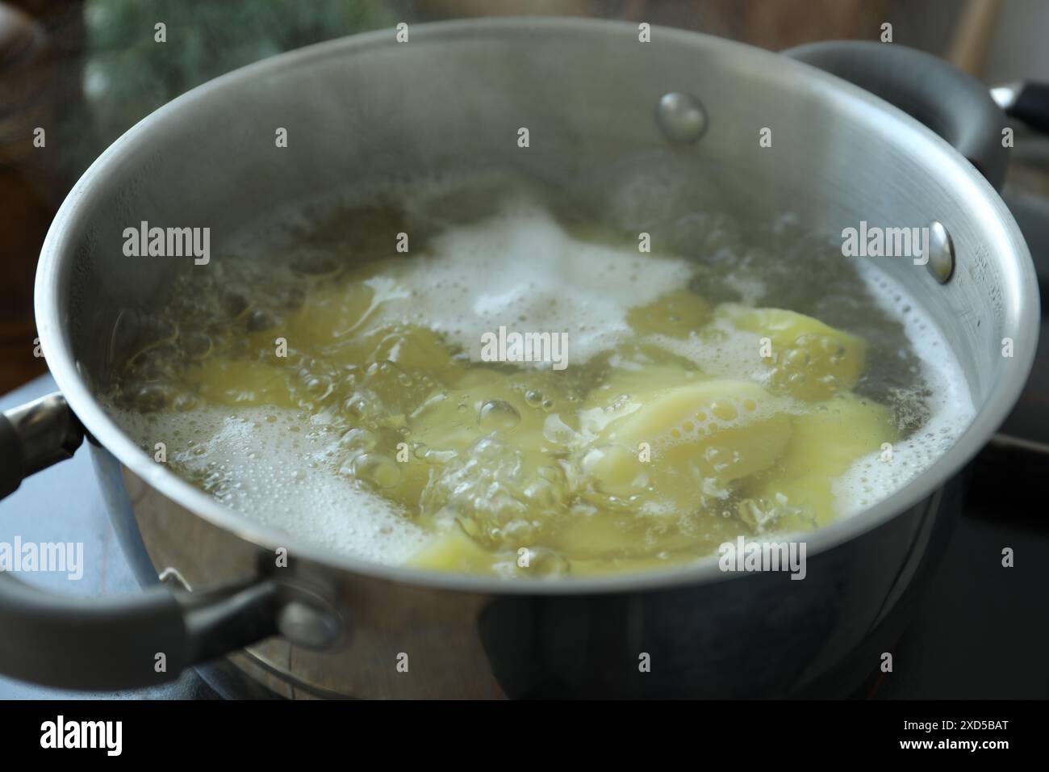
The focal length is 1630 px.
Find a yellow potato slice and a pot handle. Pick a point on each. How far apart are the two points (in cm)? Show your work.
Yellow potato slice: at (689, 441), depth: about 39.6 cm
Pot handle: at (922, 94), depth: about 44.9 cm
Offset across the image: about 11.6 cm
Depth offset = 44.9 - 39.6 = 5.3 cm
Total distance = sqrt(offset across the image^2 + depth offset^2) = sqrt(11.6^2 + 5.3^2) = 12.8 cm
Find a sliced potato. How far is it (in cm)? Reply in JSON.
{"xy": [804, 352], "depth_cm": 43.9}
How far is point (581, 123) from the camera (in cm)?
49.8
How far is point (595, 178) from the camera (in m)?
0.51
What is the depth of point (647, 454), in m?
0.40
